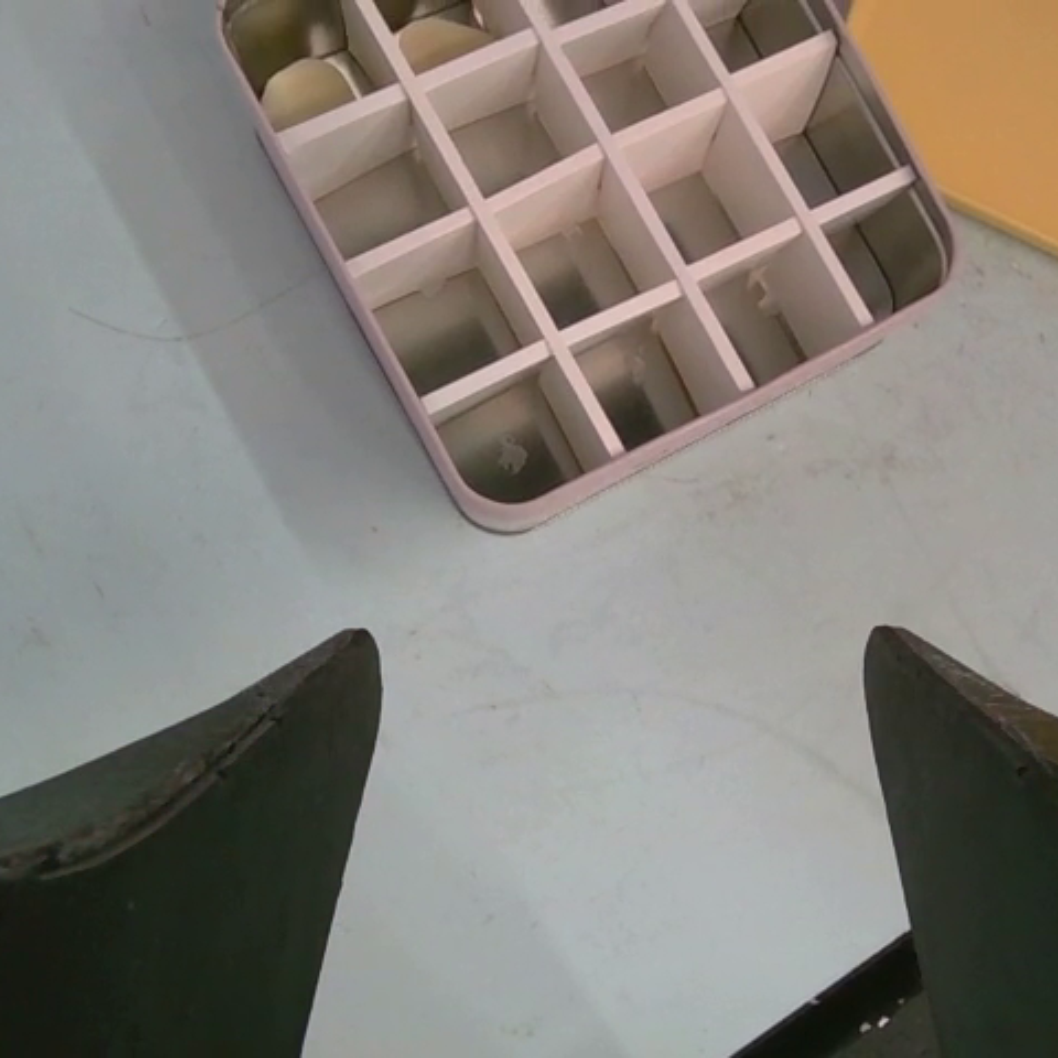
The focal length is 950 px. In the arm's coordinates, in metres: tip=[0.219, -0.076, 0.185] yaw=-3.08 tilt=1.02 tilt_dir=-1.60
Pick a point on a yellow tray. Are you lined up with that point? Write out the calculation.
Yellow tray: at (1034, 87)
Where the gripper would land if lowered straight down: (550, 649)
Offset right in the image: about 0.195 m
Offset up in the image: about 0.226 m
Image right, in the arm's axes = (cos(yaw), sin(yaw)) = (cos(-3.08), sin(-3.08)) = (-0.998, -0.062)
Image up, in the arm's axes = (-sin(yaw), cos(yaw)) = (0.062, -0.998)
Move = offset right * image right + offset up * image up = 0.195 * (-0.998, -0.062) + 0.226 * (0.062, -0.998) = (-0.181, -0.238) m
Target = tip + move = (0.219, -0.076) + (-0.181, -0.238) = (0.038, -0.314) m
Distance to move = sqrt((-0.181)^2 + (-0.238)^2) = 0.299 m
Lined up (within 0.02 m)? 0.299 >= 0.02, so no
